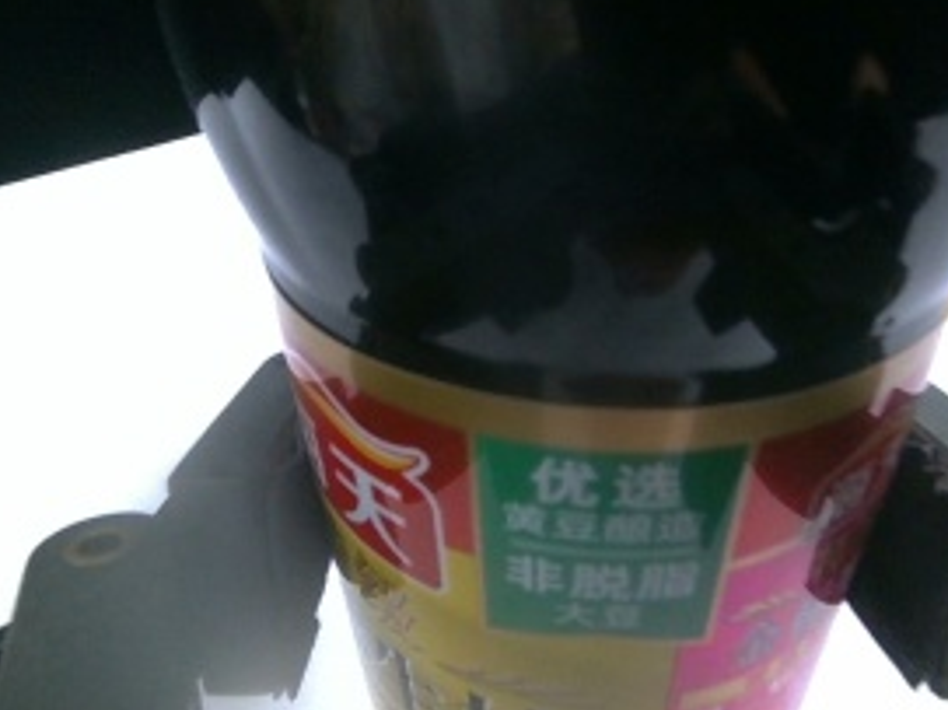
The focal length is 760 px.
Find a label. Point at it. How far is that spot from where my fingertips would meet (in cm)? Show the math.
Where the fingertips would meet: pixel (566, 393), depth: about 11.2 cm
Label: pixel (596, 554), depth: about 4.6 cm
Ahead = object depth - fingertip depth = 4.6 - 11.2 = -6.6 cm
Right of the fingertips: about -0.3 cm
Down from the fingertips: about 0.6 cm
Distance = sqrt(ahead^2 + right^2 + down^2) = sqrt((-6.6)^2 + (-0.3)^2 + 0.6^2) = 6.6 cm
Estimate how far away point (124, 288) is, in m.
0.309
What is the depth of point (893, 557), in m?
0.077
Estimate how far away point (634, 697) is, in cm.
5.4
